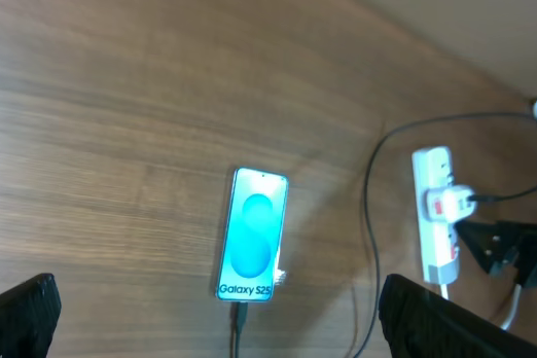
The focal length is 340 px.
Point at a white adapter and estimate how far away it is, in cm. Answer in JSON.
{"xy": [443, 205], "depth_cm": 45.3}
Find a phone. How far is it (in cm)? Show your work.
Position in the image: (258, 197)
Edges: (243, 300), (262, 172)
Apparent span = √((262 − 243)² + (300 − 172)²) = 129 px
Real span ≈ 14.2 cm
Distance from the camera = focal length × real span / apparent span = 340 × 14.2 / 129 = 37.4 cm
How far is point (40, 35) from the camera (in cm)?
29.3
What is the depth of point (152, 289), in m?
0.331
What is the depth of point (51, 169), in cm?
29.6
